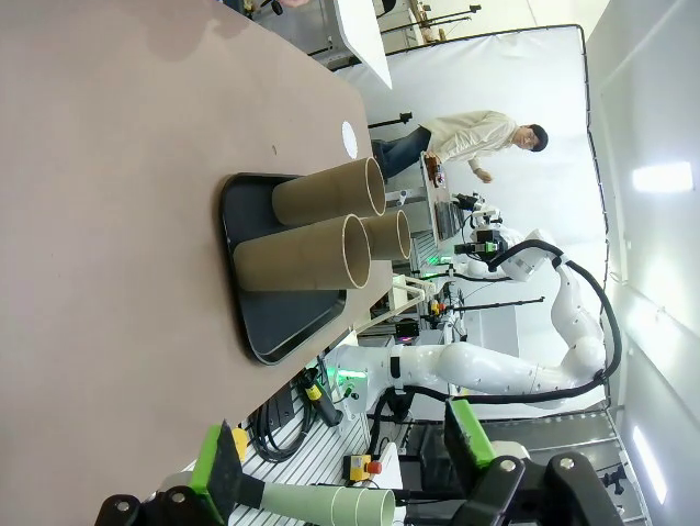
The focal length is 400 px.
Camera-to-tray at x=257, y=317 range in inches? Reply in plain English.
From where the picture was taken, the tray at x=257, y=317 is about 20.2 in away.
Depth of the cups at x=317, y=230 from the viewer in inches? Reply in plain English.
The cups at x=317, y=230 lie at roughly 16.8 in from the camera.
Please determine how far apart the cups at x=317, y=230 and the point at x=198, y=158 are. In inches, please. Reply in plain English.
From the cups at x=317, y=230 to the point at x=198, y=158 it is 6.5 in.
Which is at less depth: the table at x=142, y=219 or the point at x=198, y=158? Reply in plain English.
Of the table at x=142, y=219 and the point at x=198, y=158, nearest the camera position is the table at x=142, y=219.
So how far is the point at x=541, y=506 from the table at x=142, y=219 in inches? Reply in plain English.
As the crow flies, the point at x=541, y=506 to the table at x=142, y=219 is 14.7 in.
